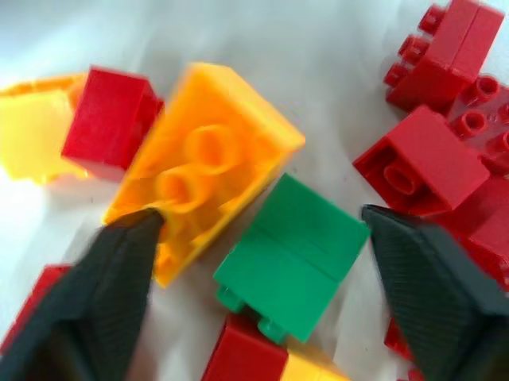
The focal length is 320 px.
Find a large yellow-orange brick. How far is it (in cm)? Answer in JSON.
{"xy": [219, 143], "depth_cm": 9.0}
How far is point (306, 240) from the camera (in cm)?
9.6
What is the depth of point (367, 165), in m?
0.12
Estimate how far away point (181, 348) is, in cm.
11.0
